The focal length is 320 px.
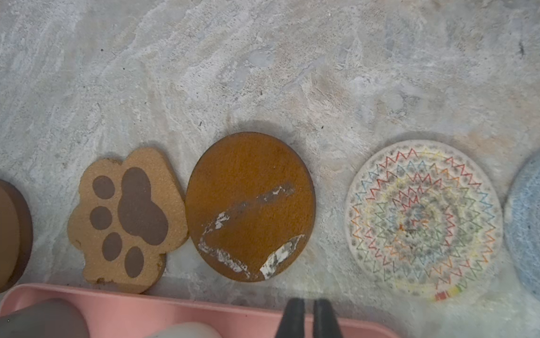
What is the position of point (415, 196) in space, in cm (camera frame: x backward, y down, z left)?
(-22.5, 1.9, -10.8)

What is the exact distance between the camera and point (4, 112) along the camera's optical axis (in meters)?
0.372

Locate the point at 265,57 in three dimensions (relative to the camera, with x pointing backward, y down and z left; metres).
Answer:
(-0.269, -0.089, 0.004)

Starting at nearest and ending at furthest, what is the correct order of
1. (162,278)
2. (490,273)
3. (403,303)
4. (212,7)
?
(490,273) < (403,303) < (212,7) < (162,278)

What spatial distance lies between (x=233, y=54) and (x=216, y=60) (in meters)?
0.017

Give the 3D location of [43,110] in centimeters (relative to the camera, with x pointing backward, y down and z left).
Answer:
(-35.4, -5.8, 22.7)

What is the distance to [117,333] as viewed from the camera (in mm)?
319

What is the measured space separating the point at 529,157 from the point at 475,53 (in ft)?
0.257

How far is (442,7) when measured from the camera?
0.216 meters

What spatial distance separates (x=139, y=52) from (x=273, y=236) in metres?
0.207

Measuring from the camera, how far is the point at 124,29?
321 mm

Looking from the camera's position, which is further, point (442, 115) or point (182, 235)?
point (182, 235)

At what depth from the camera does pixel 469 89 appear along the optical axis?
21.1 cm

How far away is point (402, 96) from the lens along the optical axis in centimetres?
22.8

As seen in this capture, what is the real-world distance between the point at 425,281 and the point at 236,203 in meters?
0.154

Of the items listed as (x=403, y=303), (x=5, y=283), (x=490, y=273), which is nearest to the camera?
(x=490, y=273)

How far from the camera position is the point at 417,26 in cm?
22.3

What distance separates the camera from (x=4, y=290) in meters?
0.367

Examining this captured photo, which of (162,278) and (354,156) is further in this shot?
(162,278)

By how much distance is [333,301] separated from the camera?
0.250 meters

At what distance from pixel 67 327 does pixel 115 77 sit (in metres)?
0.209

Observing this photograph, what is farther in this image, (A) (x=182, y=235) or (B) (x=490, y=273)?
(A) (x=182, y=235)

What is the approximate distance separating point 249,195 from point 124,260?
0.134 m
